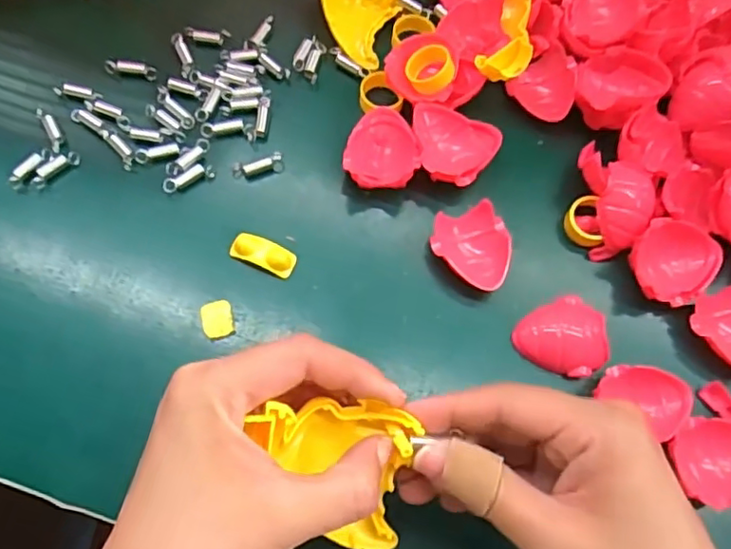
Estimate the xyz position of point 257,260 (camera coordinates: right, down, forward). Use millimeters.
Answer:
(-54, -7, 308)

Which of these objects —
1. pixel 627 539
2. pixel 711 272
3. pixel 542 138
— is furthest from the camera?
pixel 542 138

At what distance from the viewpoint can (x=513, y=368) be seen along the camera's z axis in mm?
306

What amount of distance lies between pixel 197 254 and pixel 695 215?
269mm

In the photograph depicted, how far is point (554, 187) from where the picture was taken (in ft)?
1.129

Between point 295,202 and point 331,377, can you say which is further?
point 295,202

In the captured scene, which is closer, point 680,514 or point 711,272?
point 680,514

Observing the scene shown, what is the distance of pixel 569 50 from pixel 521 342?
0.568 feet

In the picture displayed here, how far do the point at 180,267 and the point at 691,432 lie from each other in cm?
25.8

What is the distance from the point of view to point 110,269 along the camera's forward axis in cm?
30.9

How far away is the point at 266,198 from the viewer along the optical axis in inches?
13.00

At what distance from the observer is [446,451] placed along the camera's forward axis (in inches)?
8.54

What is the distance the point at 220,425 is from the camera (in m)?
0.196

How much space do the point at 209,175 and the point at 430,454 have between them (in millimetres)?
193

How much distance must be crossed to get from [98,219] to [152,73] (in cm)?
9.4

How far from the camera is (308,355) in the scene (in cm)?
21.4

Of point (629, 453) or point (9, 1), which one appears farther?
point (9, 1)

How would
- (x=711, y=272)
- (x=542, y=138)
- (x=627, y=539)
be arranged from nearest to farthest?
(x=627, y=539), (x=711, y=272), (x=542, y=138)

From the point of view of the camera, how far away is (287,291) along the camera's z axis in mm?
309

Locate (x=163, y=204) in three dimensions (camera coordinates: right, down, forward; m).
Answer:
(-0.106, -0.037, 0.322)

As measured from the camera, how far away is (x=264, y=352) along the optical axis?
211 millimetres

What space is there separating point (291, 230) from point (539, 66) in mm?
176

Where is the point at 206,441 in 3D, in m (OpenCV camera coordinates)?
(-0.051, 0.053, 0.195)
